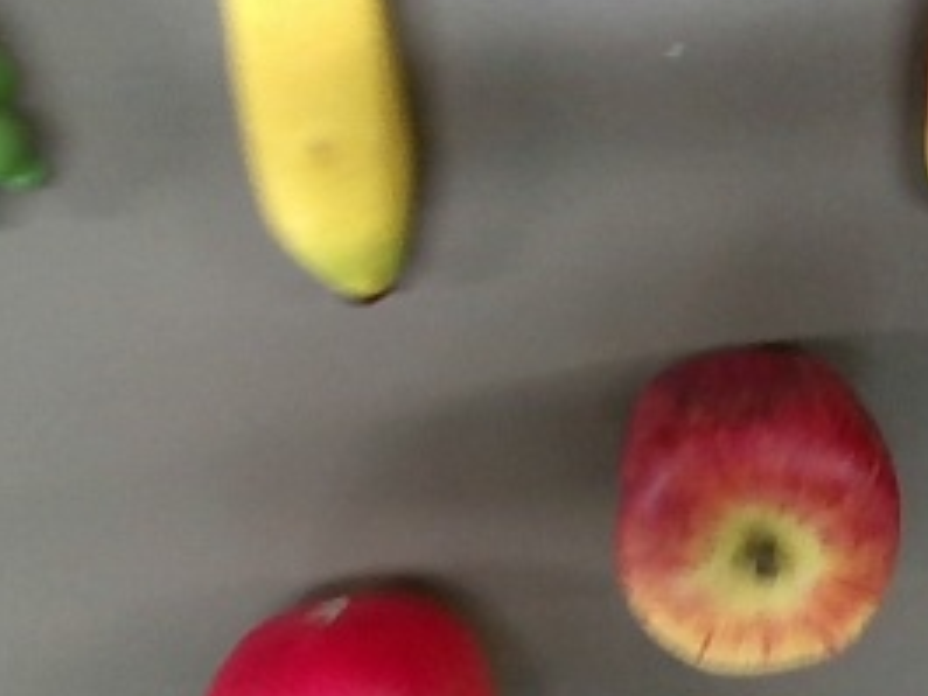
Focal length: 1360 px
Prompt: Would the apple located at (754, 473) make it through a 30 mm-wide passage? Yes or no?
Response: No.

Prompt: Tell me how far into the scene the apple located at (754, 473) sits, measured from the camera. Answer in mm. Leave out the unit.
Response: 291

